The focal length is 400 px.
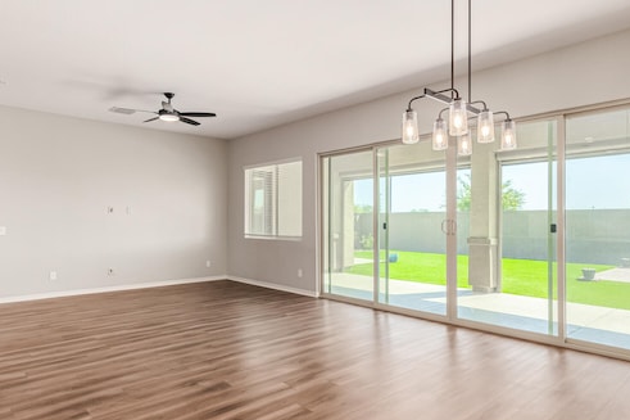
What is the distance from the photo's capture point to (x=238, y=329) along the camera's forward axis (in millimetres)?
4591

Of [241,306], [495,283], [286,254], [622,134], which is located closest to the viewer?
[622,134]

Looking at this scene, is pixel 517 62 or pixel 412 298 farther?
pixel 412 298

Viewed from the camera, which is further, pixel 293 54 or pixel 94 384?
pixel 293 54

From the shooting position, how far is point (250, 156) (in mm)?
8211

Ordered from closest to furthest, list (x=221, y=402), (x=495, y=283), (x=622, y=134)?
(x=221, y=402) → (x=622, y=134) → (x=495, y=283)

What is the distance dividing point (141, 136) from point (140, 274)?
2.59 meters

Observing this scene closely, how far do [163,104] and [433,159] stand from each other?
12.4 feet

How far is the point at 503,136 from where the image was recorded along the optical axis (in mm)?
2859

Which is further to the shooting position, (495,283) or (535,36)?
(495,283)

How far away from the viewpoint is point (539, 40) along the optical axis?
401 centimetres

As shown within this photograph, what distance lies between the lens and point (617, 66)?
12.5ft

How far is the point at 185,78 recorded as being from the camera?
16.7 ft

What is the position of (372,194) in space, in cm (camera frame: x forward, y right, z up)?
(603, 85, 22)

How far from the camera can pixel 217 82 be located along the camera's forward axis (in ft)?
17.2

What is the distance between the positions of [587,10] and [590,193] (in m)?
1.64

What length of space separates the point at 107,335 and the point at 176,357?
3.99ft

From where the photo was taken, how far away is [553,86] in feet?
13.9

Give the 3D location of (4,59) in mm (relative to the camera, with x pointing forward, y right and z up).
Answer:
(4406, -3353, 1612)

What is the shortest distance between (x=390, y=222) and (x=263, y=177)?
10.4 ft

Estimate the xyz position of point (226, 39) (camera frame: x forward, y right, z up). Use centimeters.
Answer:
(400, -86, 164)

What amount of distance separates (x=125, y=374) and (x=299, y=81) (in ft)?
12.5

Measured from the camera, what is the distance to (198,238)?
8343mm
